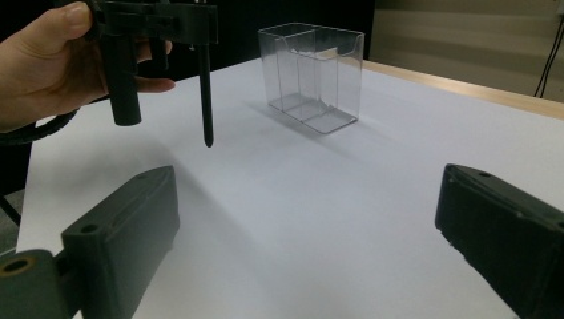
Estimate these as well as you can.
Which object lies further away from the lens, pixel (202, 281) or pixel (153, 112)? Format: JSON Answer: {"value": "pixel (153, 112)"}
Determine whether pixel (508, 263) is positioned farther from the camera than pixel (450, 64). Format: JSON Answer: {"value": false}
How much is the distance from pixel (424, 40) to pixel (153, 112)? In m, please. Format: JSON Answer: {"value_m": 1.326}
